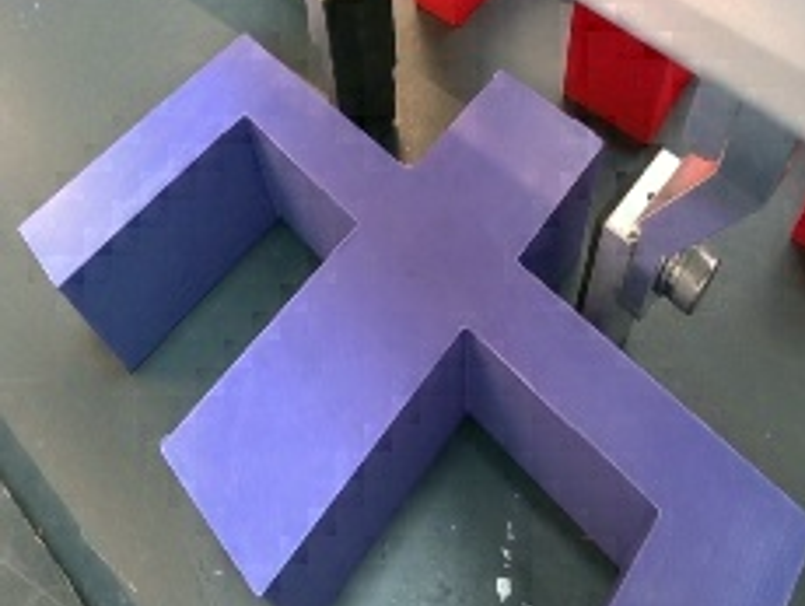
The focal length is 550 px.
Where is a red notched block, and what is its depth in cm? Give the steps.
Location: (610, 75)
Endpoints: (568, 47), (666, 107)
Apparent size = √((666 − 568)² + (107 − 47)²) = 115 px
True size ≈ 3.2 cm
Depth = focal length × true size / apparent size = 550 × 3.2 / 115 = 15.3 cm
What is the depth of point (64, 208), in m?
0.127
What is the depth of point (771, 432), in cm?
12.6
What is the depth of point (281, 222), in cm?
16.1
